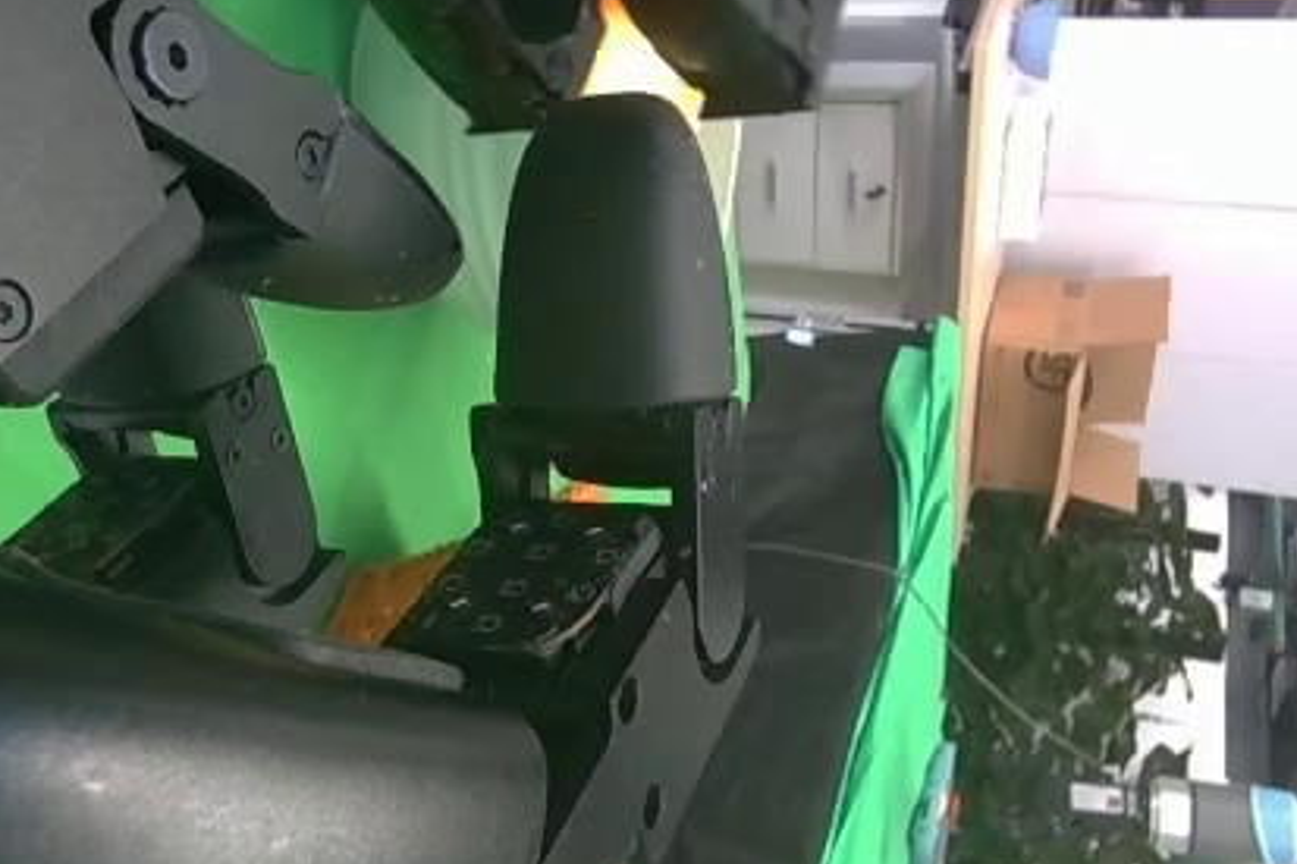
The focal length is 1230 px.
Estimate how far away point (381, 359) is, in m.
0.46
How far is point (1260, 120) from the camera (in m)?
2.06
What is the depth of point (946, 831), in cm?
173.8
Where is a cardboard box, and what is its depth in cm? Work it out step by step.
Location: (1072, 344)
Endpoints: (1054, 529), (1082, 280)
Span in the image = √((1082 − 1054)² + (529 − 280)²) = 251 px
True span ≈ 47.6 cm
Depth = focal length × true span / span in the image = 1230 × 47.6 / 251 = 233.3 cm
